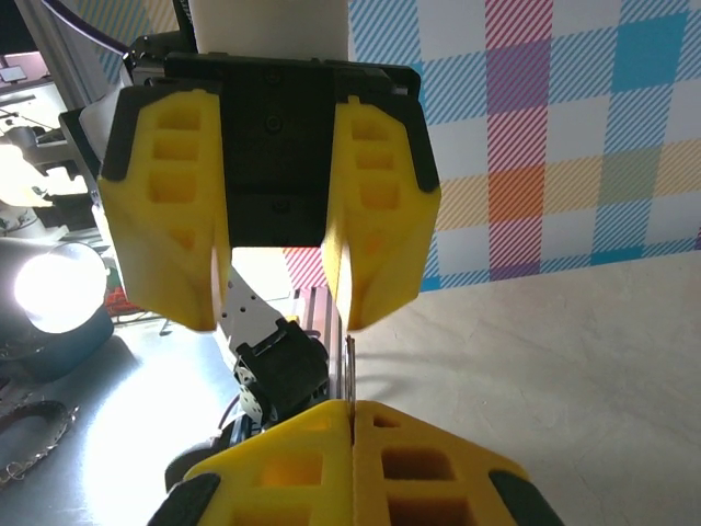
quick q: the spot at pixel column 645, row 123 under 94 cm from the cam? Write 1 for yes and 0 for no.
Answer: 1
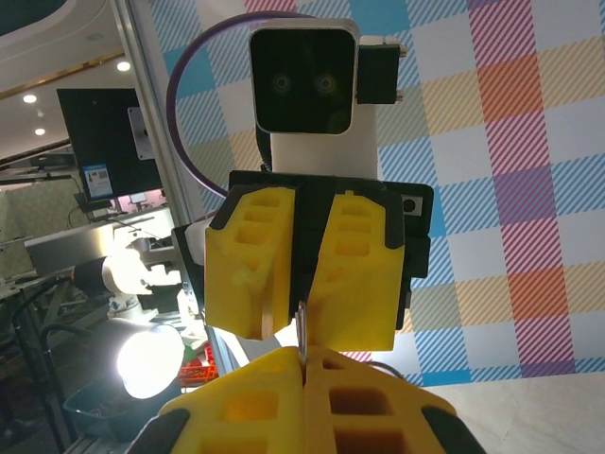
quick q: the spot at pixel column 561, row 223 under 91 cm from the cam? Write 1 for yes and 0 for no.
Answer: 1
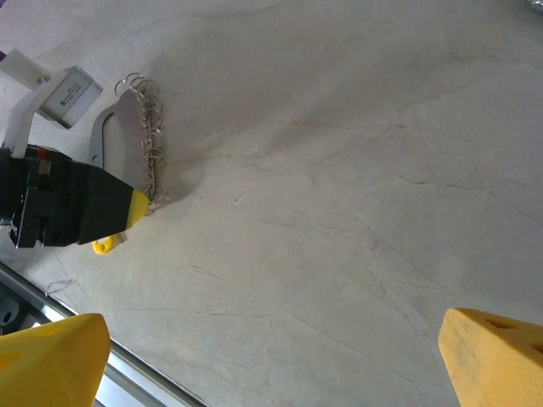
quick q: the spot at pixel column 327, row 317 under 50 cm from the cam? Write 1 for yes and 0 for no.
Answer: 1
